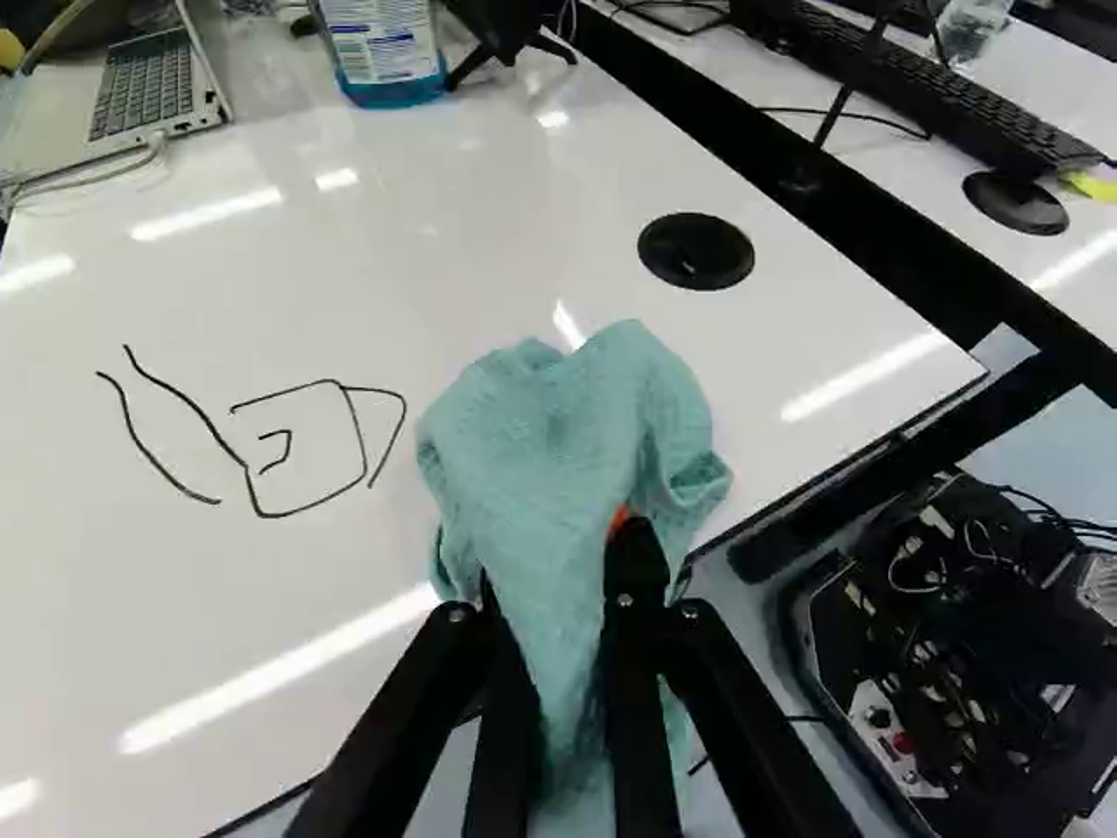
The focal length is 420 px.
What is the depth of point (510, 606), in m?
0.117
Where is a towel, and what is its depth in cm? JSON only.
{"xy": [568, 437], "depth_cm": 15.0}
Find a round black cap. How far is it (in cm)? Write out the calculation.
Pixel: (695, 252)
Endpoints: (637, 252), (754, 252)
Size in pixels = 754 − 637 = 117 px
Actual size ≈ 9.0 cm
Depth = focal length × actual size / size in pixels = 420 × 9.0 / 117 = 32.3 cm
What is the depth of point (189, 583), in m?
0.199
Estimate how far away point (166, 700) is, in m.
0.174
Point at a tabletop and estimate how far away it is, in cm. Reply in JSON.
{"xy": [227, 611], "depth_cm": 19.3}
